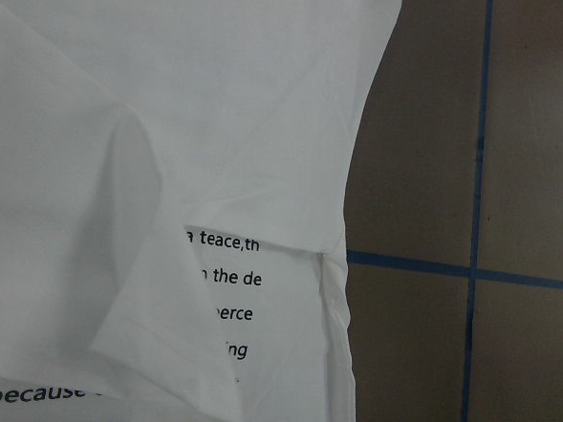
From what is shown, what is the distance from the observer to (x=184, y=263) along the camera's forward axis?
26.9cm

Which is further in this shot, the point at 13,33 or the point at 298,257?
the point at 298,257

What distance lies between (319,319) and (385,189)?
124mm

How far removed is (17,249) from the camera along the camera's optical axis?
0.221 meters

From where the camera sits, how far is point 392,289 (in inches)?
14.56

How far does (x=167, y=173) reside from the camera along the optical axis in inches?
10.55

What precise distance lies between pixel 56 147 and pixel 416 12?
0.328m

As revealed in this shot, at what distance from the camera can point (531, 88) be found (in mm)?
510

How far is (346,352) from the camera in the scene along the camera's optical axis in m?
0.327

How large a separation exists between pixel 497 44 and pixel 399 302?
11.89 inches

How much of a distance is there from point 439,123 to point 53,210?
1.091 ft

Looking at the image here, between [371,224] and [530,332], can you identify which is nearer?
[371,224]

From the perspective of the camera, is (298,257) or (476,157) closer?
(298,257)

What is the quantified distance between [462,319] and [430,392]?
0.250 ft

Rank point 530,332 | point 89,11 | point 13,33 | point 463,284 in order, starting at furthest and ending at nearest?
point 530,332 → point 463,284 → point 89,11 → point 13,33

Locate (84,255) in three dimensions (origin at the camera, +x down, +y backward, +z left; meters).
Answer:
(0.024, -0.238, 0.106)

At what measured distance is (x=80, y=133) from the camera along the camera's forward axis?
0.243 m

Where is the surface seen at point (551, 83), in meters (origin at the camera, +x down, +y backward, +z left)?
(-0.153, -0.535, -0.322)

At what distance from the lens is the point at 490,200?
45.4 centimetres

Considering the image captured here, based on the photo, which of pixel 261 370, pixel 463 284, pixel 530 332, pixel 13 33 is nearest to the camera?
pixel 13 33

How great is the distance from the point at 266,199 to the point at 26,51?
161 mm

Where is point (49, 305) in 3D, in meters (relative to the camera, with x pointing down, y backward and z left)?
(0.049, -0.227, 0.120)

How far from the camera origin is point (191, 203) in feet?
0.902
